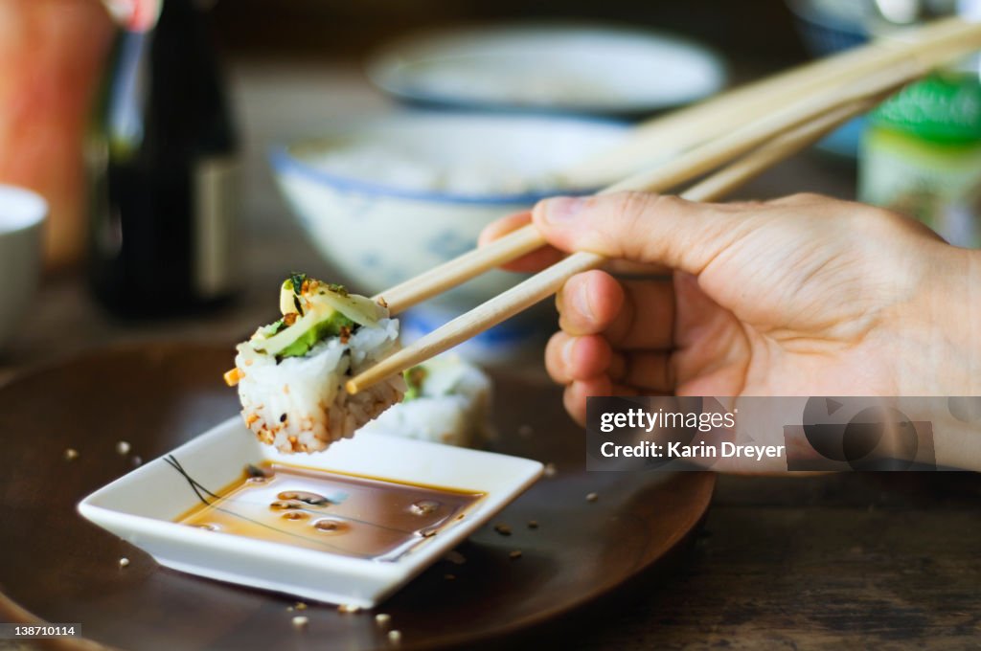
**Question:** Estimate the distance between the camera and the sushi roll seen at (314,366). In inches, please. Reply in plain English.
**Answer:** 17.6 inches.

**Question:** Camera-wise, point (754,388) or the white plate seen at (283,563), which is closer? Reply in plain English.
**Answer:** The white plate seen at (283,563) is closest.

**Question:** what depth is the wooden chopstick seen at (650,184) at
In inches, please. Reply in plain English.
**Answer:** Close to 21.1 inches.

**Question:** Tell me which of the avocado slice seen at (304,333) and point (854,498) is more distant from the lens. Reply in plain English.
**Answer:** Point (854,498), it's more distant.

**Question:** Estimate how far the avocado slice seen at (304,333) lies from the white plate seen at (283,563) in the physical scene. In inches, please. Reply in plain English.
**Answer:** Somewhere around 2.4 inches.

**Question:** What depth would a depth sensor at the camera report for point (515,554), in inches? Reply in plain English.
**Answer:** Roughly 18.3 inches from the viewpoint.

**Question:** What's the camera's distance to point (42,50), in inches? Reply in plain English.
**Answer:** Maybe 27.5 inches.

